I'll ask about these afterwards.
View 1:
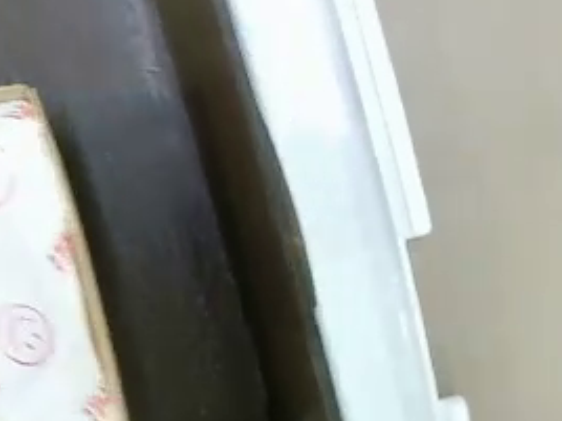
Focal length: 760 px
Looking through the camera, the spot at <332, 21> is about 0.395 meters away.
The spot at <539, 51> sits 0.413 meters from the camera.
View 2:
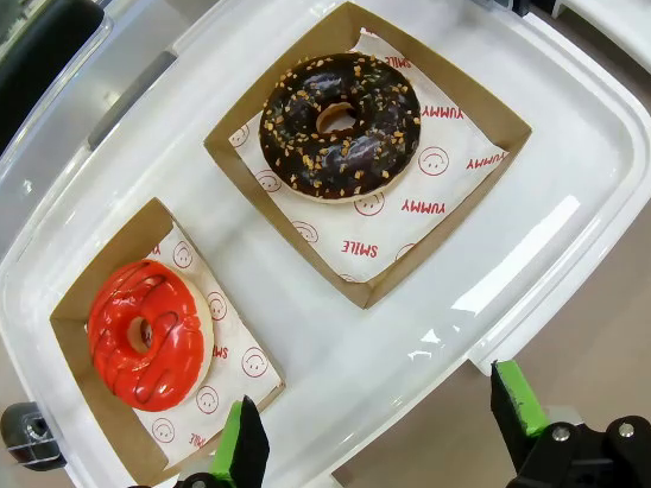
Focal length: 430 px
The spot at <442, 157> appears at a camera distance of 0.240 meters.
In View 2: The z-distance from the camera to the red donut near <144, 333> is 0.252 meters.
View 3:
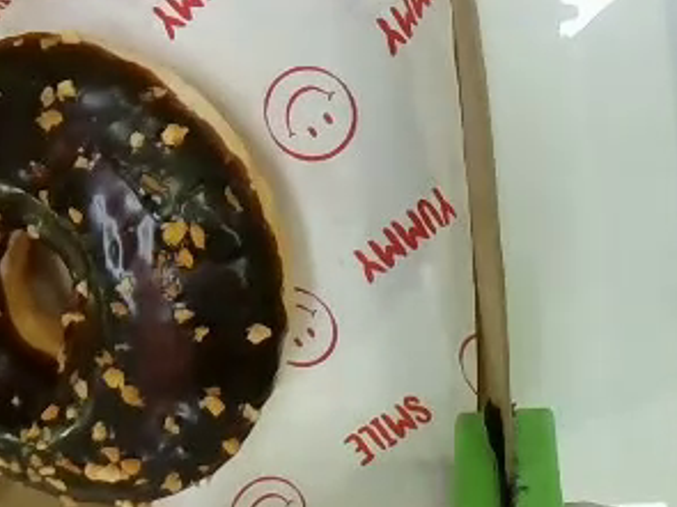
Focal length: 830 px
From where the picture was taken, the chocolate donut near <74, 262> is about 0.142 meters away.
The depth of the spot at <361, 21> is 0.143 meters.
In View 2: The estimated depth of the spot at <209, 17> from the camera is 0.288 meters.
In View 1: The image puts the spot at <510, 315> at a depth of 0.438 meters.
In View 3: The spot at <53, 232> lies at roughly 0.142 meters from the camera.
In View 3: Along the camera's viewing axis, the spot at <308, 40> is 0.146 meters out.
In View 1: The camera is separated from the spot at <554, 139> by 0.422 meters.
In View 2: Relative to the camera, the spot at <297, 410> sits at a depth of 0.241 meters.
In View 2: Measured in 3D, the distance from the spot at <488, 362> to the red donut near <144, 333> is 0.204 meters.
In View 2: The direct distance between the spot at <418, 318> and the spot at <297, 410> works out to 0.089 meters.
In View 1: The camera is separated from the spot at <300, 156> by 0.410 meters.
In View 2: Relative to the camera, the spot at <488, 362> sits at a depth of 0.202 meters.
